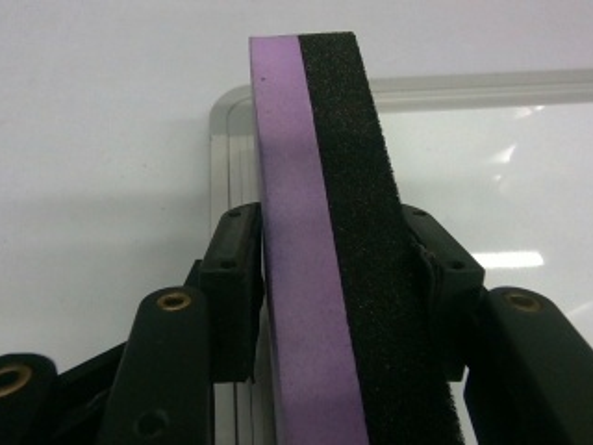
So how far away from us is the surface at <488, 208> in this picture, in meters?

0.14 meters or so.

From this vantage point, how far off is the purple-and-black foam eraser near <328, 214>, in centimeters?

That's 7 centimeters.

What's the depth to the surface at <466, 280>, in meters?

I'd estimate 0.07 meters.

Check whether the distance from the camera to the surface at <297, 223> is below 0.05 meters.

no

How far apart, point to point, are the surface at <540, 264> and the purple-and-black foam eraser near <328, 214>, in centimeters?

About 10 centimeters apart.

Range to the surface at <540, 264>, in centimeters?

I'd estimate 13 centimeters.

